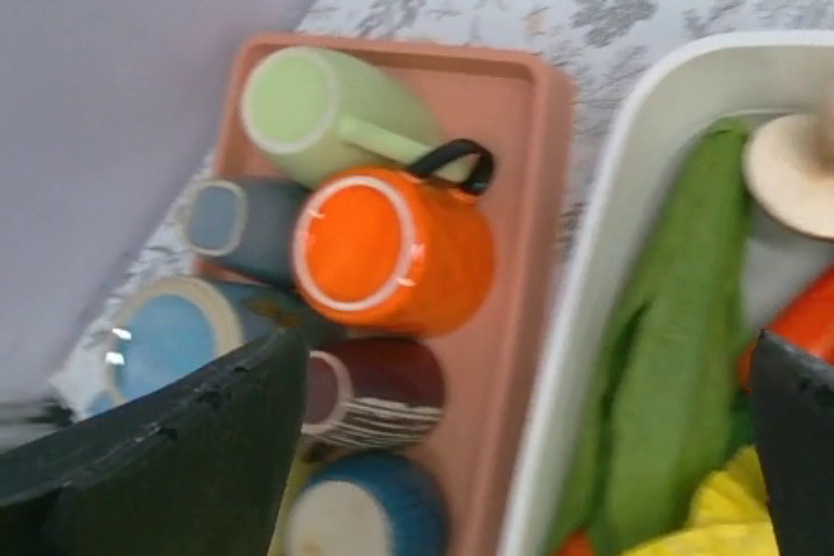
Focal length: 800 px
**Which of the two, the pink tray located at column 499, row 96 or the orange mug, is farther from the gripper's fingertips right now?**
The pink tray.

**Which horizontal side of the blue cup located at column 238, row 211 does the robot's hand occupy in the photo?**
Right.

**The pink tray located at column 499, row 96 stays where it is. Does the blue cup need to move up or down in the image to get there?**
Up.

